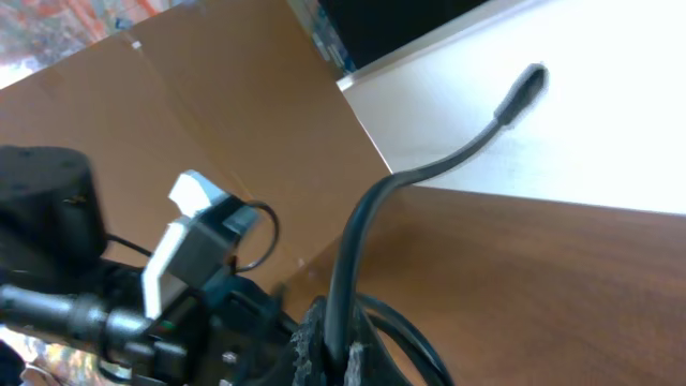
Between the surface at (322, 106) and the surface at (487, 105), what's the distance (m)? I get 0.507 metres.
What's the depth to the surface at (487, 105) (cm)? Around 66.5 centimetres.
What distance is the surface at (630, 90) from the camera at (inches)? I'd say 18.1 inches.
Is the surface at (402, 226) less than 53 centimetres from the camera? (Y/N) N
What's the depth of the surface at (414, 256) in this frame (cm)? Close to 79.1 centimetres.
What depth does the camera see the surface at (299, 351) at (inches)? 2.5 inches or so.
